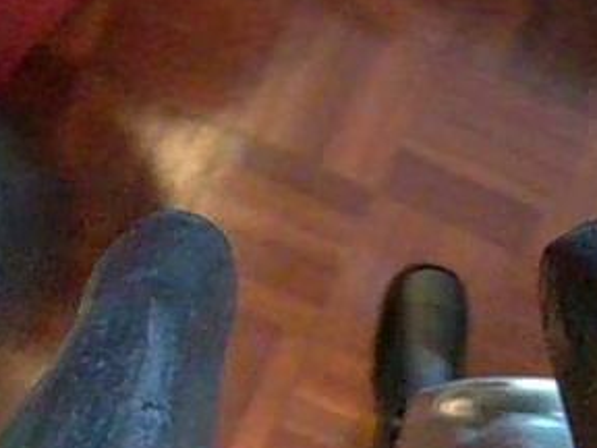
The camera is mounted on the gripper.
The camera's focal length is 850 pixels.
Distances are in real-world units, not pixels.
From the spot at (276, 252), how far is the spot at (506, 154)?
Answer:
20.1 centimetres.
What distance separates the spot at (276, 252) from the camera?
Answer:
66.7 centimetres.
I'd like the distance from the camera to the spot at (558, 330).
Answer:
10.0 centimetres.
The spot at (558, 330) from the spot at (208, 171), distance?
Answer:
58.0 centimetres.
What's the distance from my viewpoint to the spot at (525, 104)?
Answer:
66.6 centimetres.
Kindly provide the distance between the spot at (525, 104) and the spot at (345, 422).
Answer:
29.2 centimetres.
